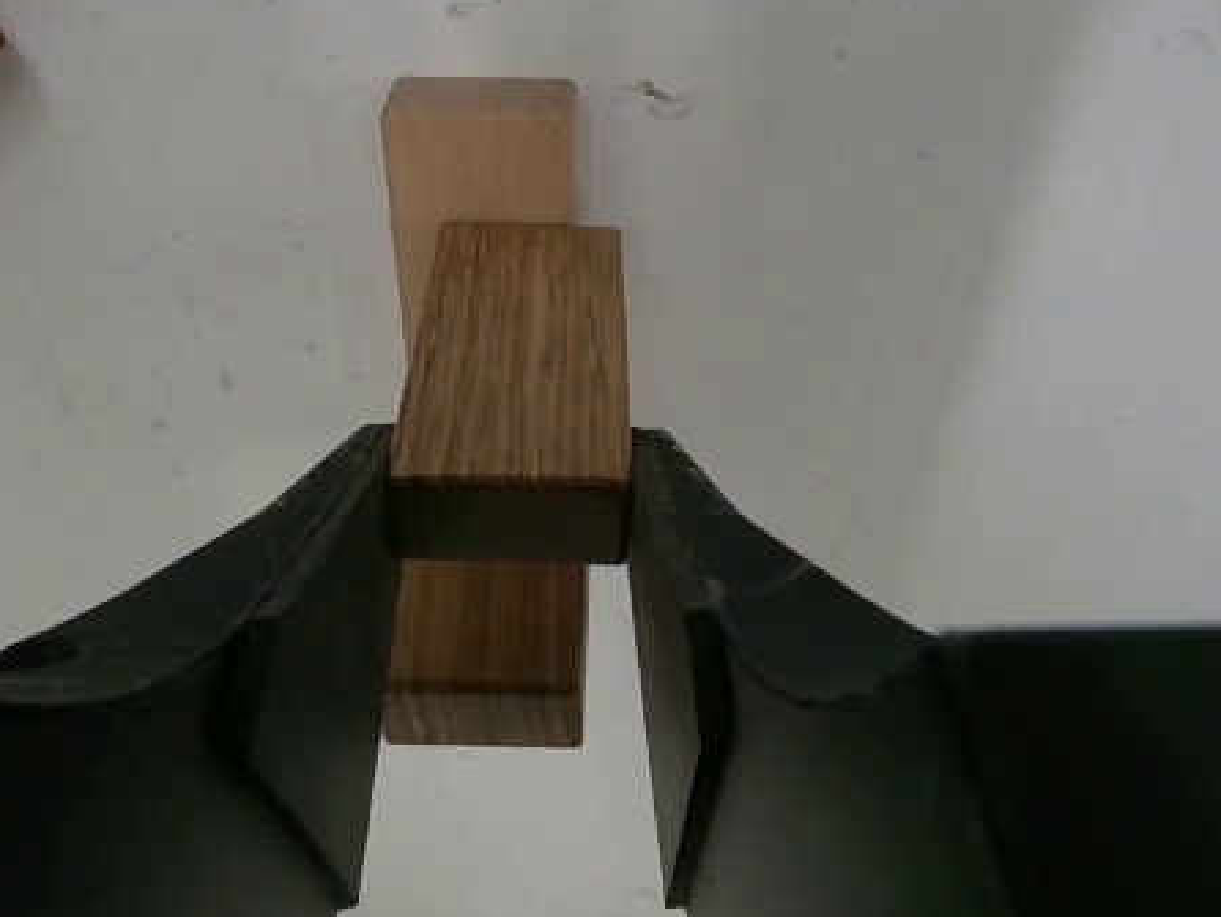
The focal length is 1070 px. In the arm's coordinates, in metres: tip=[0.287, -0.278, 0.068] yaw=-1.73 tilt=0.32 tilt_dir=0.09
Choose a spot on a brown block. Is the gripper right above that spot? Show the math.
Brown block: pixel (510, 442)
Going straight down, the gripper lands at: (510, 449)
Offset right in the image: about 0.002 m
Offset up in the image: about 0.011 m
Image right, in the arm's axes = (cos(yaw), sin(yaw)) = (cos(-1.73), sin(-1.73)) = (-0.159, -0.987)
Image up, in the arm's axes = (-sin(yaw), cos(yaw)) = (0.987, -0.159)
Move = offset right * image right + offset up * image up = 0.002 * (-0.159, -0.987) + 0.011 * (0.987, -0.159) = (0.011, -0.004) m
Goal = tip + move = (0.287, -0.278) + (0.011, -0.004) = (0.298, -0.282) m
Length of the move = sqrt(0.011^2 + (-0.004)^2) = 0.012 m
Lined up (within 0.02 m)? 0.012 < 0.02, so yes
